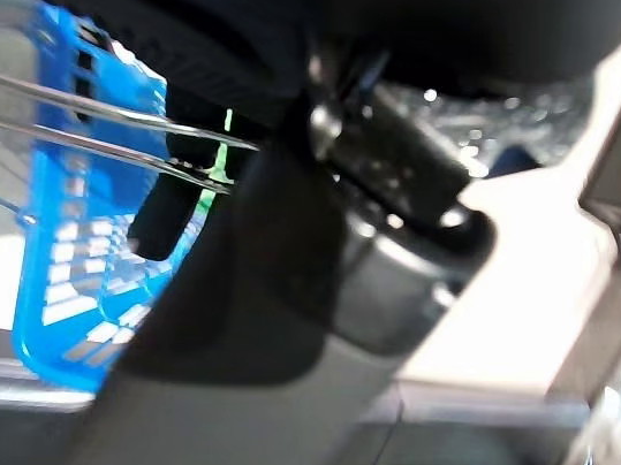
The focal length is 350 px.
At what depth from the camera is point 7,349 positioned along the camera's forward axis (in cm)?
49.8

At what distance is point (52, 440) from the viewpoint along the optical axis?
0.424 m

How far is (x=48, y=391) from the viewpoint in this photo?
43.4 centimetres

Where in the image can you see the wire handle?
(92, 113)

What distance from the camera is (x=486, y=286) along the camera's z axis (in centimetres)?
84.5
